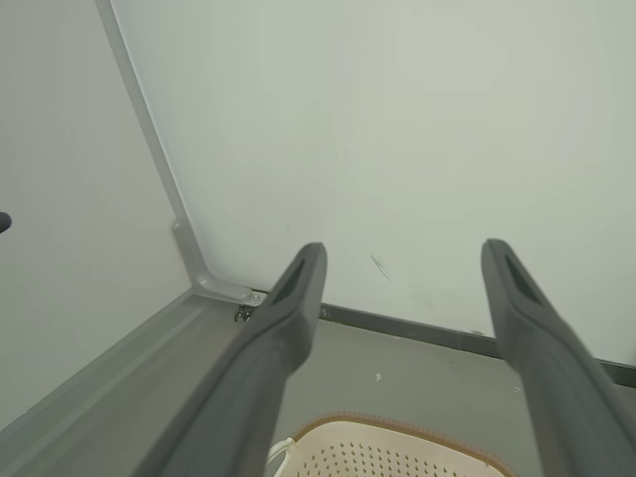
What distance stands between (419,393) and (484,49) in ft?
1.871

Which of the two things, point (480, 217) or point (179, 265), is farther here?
point (179, 265)

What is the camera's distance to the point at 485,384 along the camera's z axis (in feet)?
2.204

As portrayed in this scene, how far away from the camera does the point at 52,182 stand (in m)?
0.738

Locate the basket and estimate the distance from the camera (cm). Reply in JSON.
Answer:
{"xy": [383, 464], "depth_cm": 50.2}

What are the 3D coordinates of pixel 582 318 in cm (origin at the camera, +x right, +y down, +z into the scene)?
(42.4, 13.0, 56.6)

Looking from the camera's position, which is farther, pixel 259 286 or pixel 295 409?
pixel 259 286

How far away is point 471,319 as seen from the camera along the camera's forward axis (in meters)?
0.688

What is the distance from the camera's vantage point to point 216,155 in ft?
2.707

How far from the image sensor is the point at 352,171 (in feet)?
2.195

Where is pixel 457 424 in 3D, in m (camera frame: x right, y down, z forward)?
(0.231, 0.309, 0.616)

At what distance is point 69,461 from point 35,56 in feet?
2.265

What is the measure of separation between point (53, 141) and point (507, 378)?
902mm

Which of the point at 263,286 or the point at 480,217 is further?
the point at 263,286

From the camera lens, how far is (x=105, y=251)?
82.5cm

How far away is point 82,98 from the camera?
2.492 feet

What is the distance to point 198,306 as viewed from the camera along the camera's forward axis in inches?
40.05

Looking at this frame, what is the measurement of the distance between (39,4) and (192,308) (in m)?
0.655
